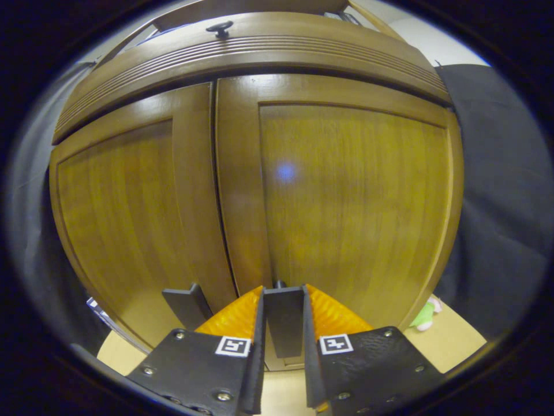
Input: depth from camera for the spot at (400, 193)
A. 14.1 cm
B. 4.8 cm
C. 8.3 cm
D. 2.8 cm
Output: A
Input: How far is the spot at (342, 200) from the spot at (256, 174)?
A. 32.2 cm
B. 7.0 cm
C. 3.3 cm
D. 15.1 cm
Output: B
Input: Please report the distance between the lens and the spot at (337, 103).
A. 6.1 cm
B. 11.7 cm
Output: B
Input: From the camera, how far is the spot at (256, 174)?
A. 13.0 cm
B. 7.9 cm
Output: A
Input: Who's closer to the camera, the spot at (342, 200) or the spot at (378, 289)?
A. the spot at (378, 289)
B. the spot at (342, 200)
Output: B
